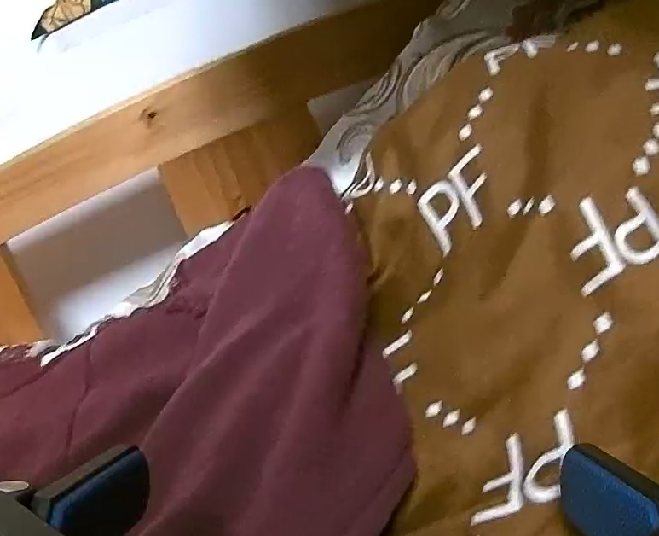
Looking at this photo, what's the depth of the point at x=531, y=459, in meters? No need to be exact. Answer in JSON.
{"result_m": 0.17}

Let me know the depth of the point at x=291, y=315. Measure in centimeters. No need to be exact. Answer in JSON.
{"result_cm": 24}

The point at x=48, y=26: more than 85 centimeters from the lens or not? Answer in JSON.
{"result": false}

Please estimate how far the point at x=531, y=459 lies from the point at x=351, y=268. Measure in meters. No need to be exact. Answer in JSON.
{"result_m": 0.10}

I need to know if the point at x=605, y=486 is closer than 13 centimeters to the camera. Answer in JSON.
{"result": true}

